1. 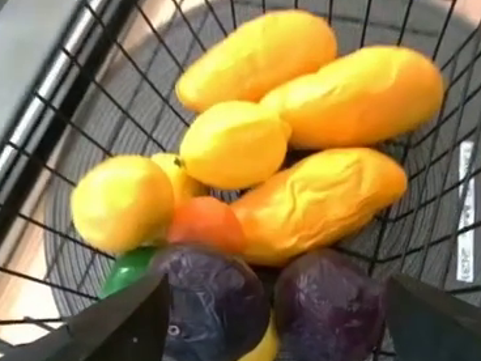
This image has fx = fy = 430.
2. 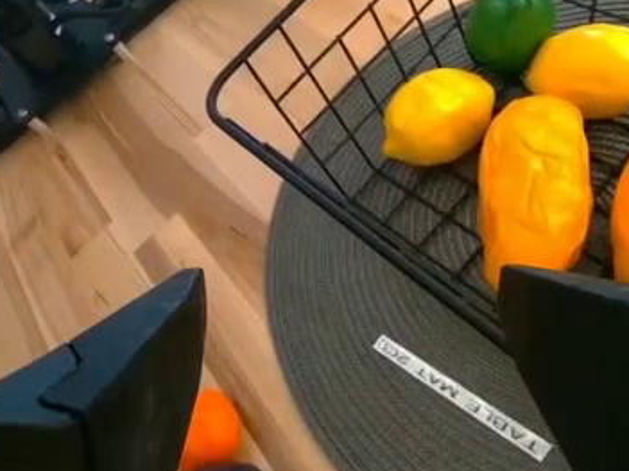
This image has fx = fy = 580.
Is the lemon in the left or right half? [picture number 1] left
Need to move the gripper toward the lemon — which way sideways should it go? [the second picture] right
